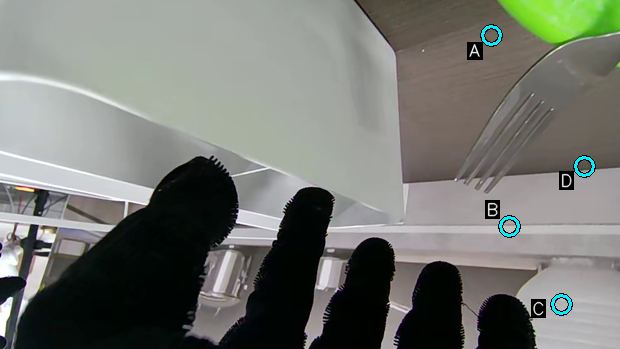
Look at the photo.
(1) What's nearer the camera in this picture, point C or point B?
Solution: Point C
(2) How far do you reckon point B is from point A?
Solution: 24.8 cm
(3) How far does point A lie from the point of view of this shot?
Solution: 16.8 cm
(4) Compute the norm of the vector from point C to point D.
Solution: 13.3 cm
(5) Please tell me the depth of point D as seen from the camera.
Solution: 31.8 cm
